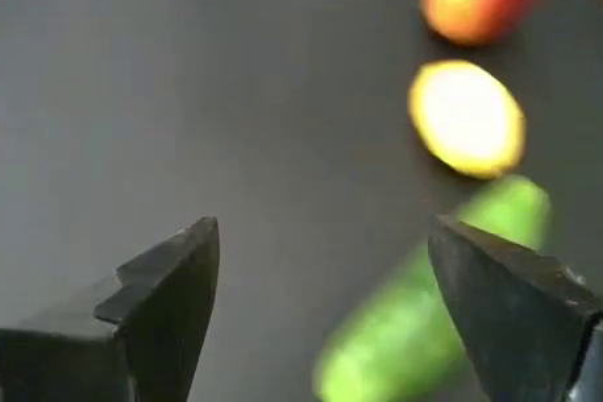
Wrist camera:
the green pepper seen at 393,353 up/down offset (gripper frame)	down 0.092 m
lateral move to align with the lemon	right 0.094 m
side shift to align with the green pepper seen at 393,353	right 0.040 m
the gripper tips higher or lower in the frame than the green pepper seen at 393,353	higher
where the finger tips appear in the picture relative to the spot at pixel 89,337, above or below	above
